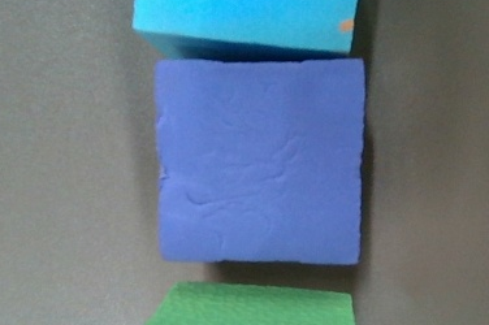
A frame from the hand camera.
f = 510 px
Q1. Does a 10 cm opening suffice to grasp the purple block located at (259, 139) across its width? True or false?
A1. True

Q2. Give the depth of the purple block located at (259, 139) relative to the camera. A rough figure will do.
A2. 15 cm

